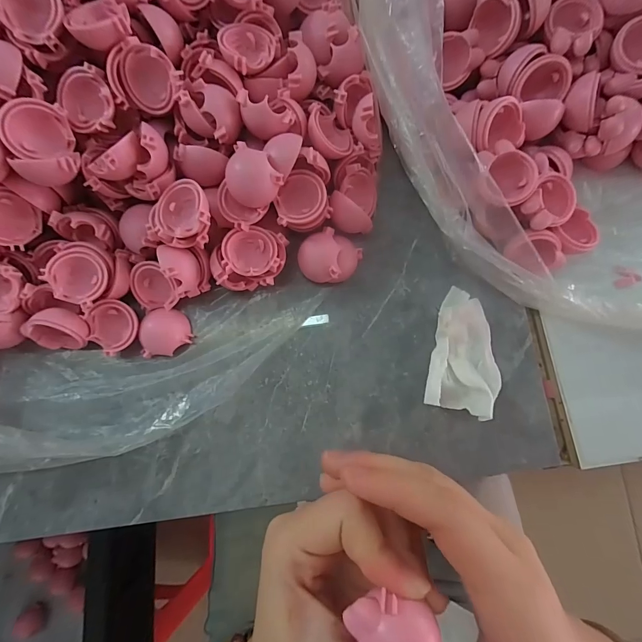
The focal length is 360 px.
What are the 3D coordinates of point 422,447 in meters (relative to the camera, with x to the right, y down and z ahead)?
(0.058, 0.073, 0.206)

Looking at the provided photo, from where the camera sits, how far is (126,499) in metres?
0.20

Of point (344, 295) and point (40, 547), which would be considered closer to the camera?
point (344, 295)

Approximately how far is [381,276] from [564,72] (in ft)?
0.47

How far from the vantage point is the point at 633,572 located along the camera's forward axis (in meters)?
0.92

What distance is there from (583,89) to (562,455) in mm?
205

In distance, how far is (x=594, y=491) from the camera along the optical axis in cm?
96.8

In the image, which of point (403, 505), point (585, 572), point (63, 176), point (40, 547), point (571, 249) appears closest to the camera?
point (403, 505)

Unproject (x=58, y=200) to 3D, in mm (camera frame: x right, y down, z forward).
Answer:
(-147, -67, 199)

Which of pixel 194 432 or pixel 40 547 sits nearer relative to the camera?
pixel 194 432

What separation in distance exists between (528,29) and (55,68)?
25.3 cm

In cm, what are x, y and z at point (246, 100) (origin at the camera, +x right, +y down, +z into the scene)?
(-3.9, -11.3, 18.3)

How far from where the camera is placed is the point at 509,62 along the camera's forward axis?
0.660 ft

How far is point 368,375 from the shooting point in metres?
0.21

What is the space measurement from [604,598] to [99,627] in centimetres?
122.8

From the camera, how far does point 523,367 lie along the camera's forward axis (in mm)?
214

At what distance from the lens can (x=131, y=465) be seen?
204mm

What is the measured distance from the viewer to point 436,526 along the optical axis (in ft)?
0.43

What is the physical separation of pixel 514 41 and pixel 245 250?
0.19 metres

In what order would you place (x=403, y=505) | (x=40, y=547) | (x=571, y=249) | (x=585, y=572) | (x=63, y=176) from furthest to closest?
(x=585, y=572) > (x=40, y=547) > (x=571, y=249) > (x=63, y=176) > (x=403, y=505)

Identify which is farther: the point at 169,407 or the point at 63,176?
the point at 169,407

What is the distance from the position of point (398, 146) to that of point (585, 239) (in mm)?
124

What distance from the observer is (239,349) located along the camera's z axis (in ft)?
0.71
